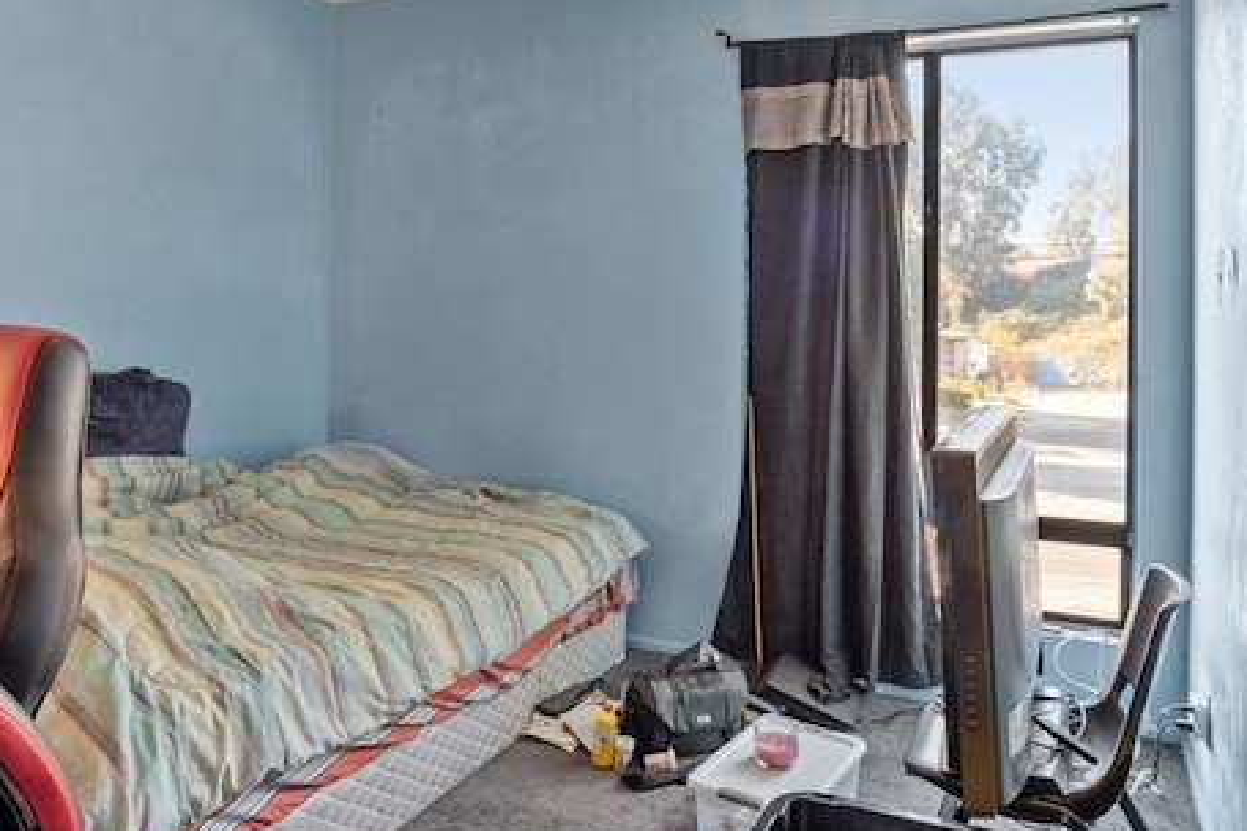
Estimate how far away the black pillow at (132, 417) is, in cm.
316.5
